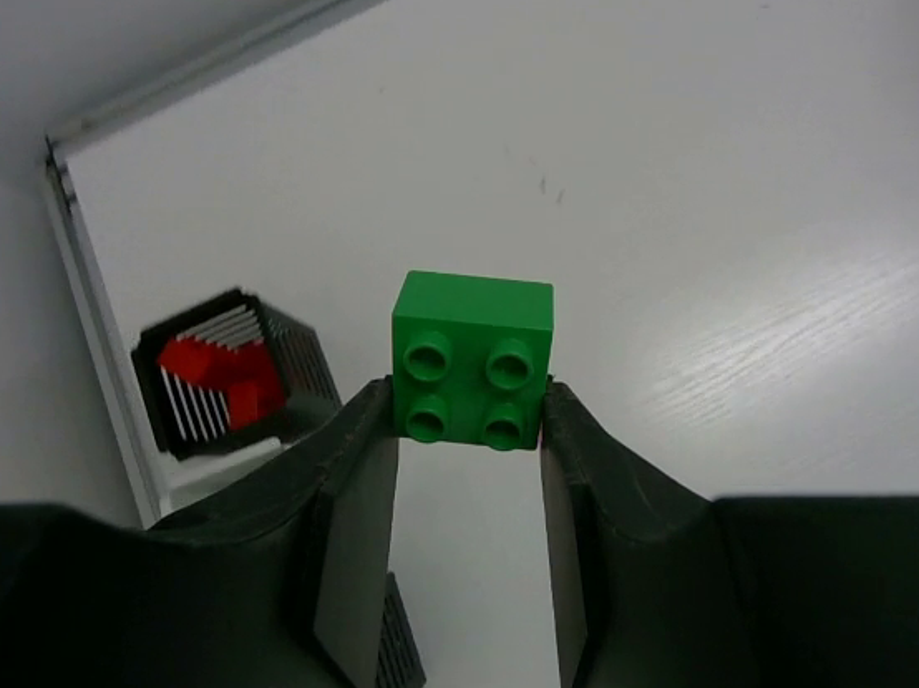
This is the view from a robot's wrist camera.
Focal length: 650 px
how wide the black bin located at <196, 416> is? Answer in cm. A rough figure will do. Say it as you would aloud. Answer: twelve centimetres
For this photo, is the black bin located at <196, 416> or the small green plastic brick closer to the camera? Answer: the small green plastic brick
Q: distance between the small green plastic brick located at <471, 337> and the black bin located at <196, 416>? Answer in cm. A rough figure will do. Say it as you would aloud. Answer: thirty-four centimetres
